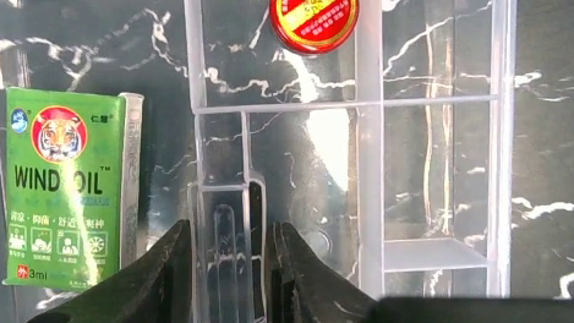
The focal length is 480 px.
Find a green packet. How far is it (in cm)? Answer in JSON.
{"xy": [74, 143], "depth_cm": 12.7}
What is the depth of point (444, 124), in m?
0.173
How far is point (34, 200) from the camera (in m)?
0.129
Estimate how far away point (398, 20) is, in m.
0.169
